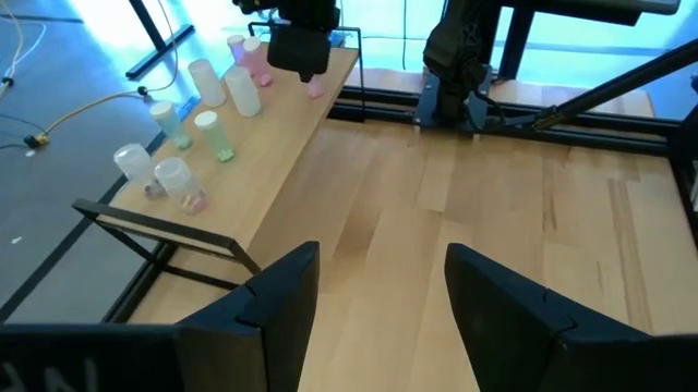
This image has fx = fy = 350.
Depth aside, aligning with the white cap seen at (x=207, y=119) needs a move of 18 centimetres left and 0 centimetres up.
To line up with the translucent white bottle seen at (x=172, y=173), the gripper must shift left.
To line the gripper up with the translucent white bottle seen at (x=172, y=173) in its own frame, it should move 19 centimetres left and 4 centimetres down.
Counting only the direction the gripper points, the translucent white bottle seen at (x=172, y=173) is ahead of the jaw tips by 25 centimetres.
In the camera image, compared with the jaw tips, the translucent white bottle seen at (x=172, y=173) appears higher.
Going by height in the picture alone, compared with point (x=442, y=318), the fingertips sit higher.
